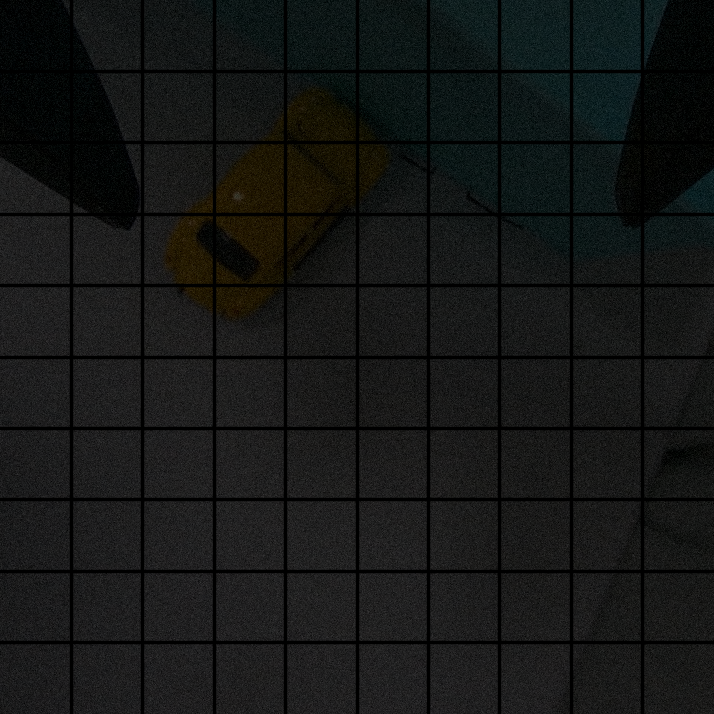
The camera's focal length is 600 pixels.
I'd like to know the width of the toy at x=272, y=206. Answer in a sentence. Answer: I'd say 43 mm.
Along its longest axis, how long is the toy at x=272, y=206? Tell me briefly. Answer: 103 mm or so.
